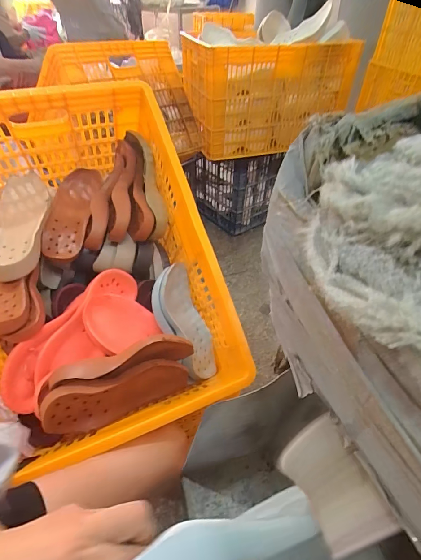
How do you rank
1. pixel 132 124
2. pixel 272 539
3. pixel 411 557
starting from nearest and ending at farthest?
pixel 272 539, pixel 411 557, pixel 132 124

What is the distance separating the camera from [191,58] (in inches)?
51.02

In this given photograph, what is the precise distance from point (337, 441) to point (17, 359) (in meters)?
0.597

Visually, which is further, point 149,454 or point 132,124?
point 132,124

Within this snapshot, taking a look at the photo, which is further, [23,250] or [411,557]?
[23,250]

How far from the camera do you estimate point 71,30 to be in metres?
1.515

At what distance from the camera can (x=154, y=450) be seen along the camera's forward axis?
0.520 metres

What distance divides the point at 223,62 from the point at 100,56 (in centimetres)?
40.2

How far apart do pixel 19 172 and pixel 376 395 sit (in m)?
0.882

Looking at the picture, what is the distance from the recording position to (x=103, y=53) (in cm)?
103.3

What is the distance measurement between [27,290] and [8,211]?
0.243 meters

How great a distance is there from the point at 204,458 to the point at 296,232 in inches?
18.86

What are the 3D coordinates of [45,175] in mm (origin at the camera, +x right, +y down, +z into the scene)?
(-423, -268, 813)

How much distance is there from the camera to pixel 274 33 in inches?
46.01

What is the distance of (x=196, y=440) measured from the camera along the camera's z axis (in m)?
0.475

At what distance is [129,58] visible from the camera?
1079 mm

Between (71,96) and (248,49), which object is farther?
(248,49)

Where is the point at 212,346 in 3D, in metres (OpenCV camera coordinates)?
(0.004, 0.154, 0.732)

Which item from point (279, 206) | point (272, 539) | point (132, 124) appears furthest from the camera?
point (132, 124)

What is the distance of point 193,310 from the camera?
72.9 centimetres

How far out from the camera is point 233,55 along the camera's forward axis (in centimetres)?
104.6

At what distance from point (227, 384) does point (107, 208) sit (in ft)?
1.548

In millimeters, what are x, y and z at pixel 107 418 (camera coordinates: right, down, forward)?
(-189, 255, 585)
